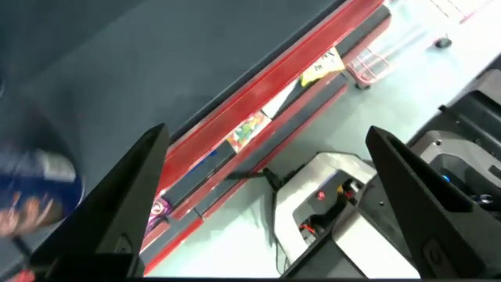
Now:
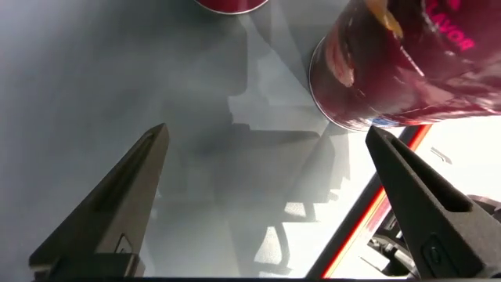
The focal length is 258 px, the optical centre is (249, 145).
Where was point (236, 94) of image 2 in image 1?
out of view
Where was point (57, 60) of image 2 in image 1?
out of view
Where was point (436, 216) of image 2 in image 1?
on the gripper
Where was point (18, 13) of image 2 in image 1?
out of view
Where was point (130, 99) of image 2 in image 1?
out of view
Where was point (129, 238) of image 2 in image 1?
on the gripper
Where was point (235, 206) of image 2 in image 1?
out of view
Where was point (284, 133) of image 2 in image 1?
out of view
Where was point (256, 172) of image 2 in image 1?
out of view
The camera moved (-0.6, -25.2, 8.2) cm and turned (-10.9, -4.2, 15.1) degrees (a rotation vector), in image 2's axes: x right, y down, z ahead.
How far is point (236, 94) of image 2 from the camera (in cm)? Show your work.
Same point in image 1: out of view, so can't triangulate
Depth by eye ~ 16.3 cm
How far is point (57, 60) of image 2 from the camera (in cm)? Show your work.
Same point in image 1: out of view, so can't triangulate
Depth by eye ~ 17.2 cm
